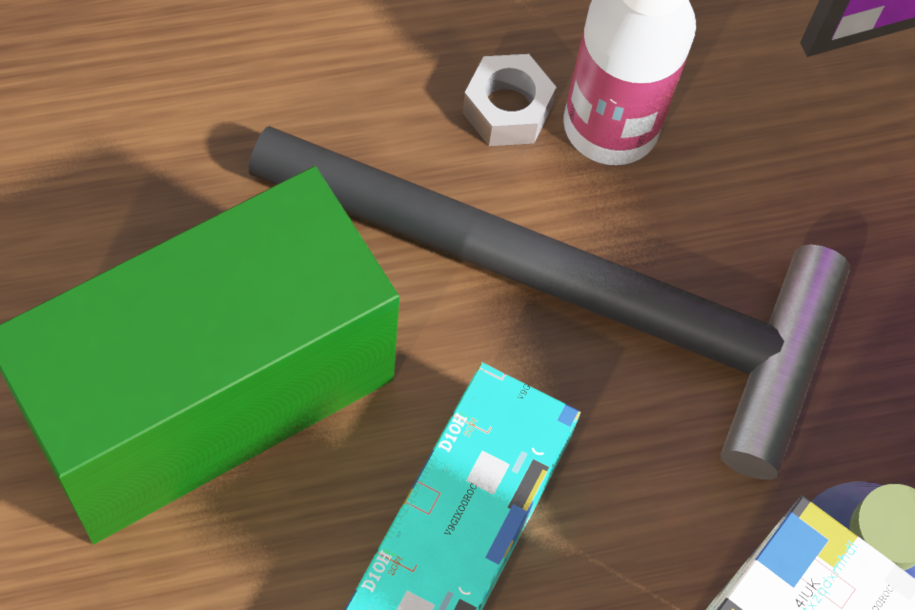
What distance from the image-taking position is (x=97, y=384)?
0.674 meters

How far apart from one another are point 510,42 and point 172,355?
27.5 cm

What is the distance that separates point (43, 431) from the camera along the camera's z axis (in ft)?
2.183

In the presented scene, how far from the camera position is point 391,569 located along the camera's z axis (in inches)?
28.09

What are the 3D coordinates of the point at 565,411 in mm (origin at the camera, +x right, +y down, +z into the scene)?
(47, 46, 746)

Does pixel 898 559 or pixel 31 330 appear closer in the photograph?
pixel 898 559

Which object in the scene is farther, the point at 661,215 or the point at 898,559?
the point at 661,215

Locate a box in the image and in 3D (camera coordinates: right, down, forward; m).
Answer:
[202, 352], at (-0.101, 0.019, 0.682)

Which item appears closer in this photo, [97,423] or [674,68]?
[97,423]

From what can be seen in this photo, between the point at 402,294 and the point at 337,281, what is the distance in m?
0.110

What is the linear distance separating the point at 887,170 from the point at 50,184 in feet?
1.333

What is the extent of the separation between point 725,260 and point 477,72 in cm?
15.0

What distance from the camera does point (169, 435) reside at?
0.686 meters

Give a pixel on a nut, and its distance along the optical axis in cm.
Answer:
(516,79), 84.2 cm

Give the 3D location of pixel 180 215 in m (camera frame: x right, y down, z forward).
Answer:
(-0.131, -0.042, 0.814)

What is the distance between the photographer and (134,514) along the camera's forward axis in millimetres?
745

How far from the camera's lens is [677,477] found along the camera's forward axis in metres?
0.778

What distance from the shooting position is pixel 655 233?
2.709 feet

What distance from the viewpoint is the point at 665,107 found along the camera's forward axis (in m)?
0.804
